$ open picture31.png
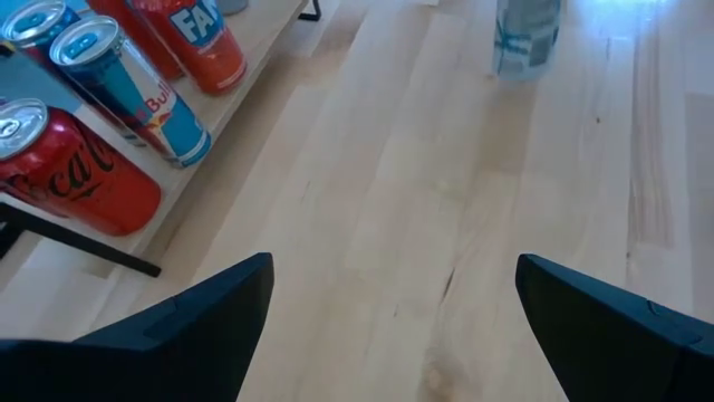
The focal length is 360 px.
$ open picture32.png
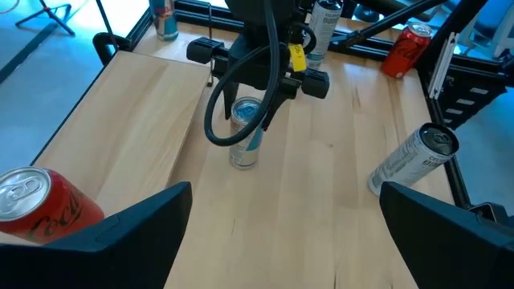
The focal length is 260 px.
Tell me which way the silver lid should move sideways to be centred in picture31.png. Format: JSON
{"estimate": "right"}

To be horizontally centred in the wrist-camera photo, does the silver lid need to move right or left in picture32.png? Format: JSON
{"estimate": "right"}

